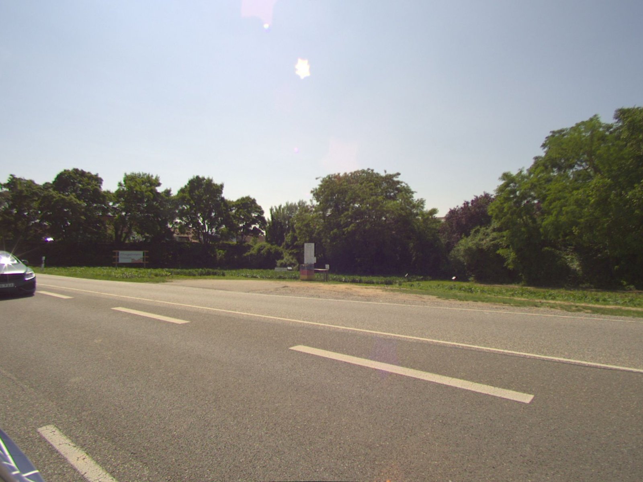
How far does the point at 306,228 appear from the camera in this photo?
55.4 meters

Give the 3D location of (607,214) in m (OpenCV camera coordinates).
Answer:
(23.25, -2.13, 32.94)

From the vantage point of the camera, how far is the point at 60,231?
46.5 m

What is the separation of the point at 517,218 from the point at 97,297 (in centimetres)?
3854

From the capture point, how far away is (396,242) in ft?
168

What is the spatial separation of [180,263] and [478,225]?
149 feet

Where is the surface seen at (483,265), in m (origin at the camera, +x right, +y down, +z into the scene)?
(17.69, 2.60, 44.12)

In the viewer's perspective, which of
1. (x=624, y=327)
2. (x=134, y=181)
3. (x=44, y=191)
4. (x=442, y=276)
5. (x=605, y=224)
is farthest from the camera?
(x=134, y=181)

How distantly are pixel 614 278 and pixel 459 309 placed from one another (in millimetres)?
33805

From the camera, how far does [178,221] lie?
2760 inches

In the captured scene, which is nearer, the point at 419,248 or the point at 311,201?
the point at 419,248

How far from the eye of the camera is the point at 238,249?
78475mm

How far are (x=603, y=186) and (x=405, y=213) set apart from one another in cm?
2154

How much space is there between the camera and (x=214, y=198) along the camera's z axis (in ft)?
214

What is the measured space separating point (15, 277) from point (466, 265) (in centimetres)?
4180

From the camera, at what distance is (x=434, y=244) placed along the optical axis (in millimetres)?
49923

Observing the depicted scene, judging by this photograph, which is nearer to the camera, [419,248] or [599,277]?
[599,277]

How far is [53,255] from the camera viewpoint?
4904 cm

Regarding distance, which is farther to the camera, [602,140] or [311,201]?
[311,201]

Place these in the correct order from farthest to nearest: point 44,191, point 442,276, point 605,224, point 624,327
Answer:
point 44,191 → point 442,276 → point 605,224 → point 624,327

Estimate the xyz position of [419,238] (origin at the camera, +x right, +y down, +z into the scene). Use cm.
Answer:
(1242, -26, 5110)

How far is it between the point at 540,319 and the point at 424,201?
177ft

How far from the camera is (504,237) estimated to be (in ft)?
146
